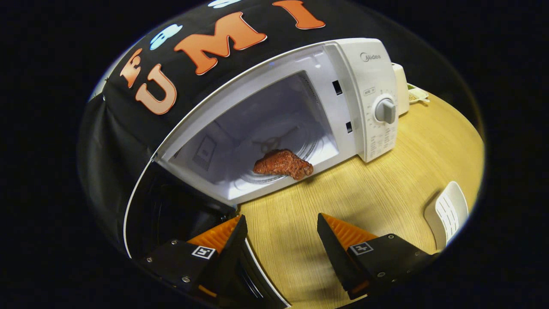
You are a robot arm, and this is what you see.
> What's the length of the vector from the wooden table at (386, 185) to the point at (249, 194)?
about 11 inches
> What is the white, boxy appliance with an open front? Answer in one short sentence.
It is a microwave oven.
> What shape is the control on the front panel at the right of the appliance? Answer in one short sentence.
The control is round.
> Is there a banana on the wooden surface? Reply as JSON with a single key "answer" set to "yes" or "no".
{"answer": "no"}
